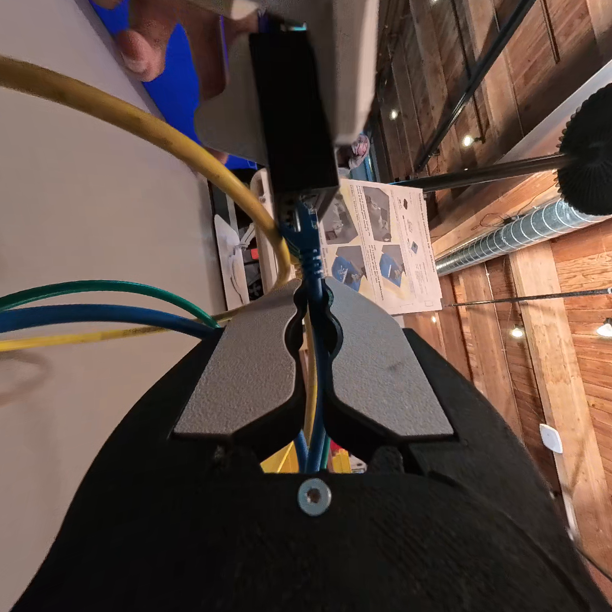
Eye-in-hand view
nearest to cam (the surface at (505, 351)|the surface at (480, 34)): the surface at (480, 34)
the surface at (205, 362) depth estimate: 8.3 centimeters
line length the surface at (345, 309) to the surface at (62, 69): 31.5 centimeters
camera range to the surface at (238, 142): 12.5 centimeters
farther from viewpoint the surface at (345, 309) vs the surface at (587, 237): the surface at (587, 237)
dist the surface at (238, 142) to the surface at (205, 362): 9.8 centimeters
the surface at (62, 69) distance from viewpoint: 23.2 centimeters
est. distance the surface at (480, 34) to the surface at (505, 351): 405.8 centimeters
